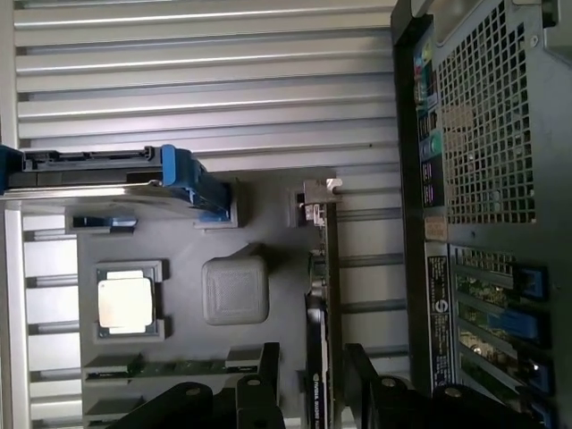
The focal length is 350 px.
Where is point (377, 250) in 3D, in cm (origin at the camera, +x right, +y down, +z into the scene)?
(7.8, 2.7, 29.5)

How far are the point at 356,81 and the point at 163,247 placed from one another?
21.2 centimetres

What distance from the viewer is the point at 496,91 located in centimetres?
18.1

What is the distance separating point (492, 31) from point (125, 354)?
32.8cm

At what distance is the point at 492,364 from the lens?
8.49 inches

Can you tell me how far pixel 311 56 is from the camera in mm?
298

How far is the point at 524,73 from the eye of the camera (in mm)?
162

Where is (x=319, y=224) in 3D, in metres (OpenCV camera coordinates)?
(0.021, 0.004, 0.217)

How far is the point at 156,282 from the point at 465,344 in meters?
0.242

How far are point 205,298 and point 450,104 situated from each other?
0.196 m

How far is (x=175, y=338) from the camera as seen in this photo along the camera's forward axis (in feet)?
0.929

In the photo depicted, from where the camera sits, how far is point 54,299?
11.47 inches

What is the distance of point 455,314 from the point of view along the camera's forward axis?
0.890 ft

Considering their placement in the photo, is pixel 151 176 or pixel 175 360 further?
pixel 175 360

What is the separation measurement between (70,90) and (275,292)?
24.5 centimetres

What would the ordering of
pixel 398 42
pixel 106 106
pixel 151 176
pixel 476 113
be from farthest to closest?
pixel 106 106 > pixel 398 42 > pixel 476 113 > pixel 151 176

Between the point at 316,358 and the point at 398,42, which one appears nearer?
the point at 316,358

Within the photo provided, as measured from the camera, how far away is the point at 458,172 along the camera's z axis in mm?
224

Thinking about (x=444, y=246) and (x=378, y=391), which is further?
(x=444, y=246)

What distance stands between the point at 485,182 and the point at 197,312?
0.739 ft

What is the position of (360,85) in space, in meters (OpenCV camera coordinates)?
(0.064, -0.113, 0.298)

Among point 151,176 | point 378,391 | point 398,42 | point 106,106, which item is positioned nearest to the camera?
point 378,391

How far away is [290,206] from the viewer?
256 millimetres
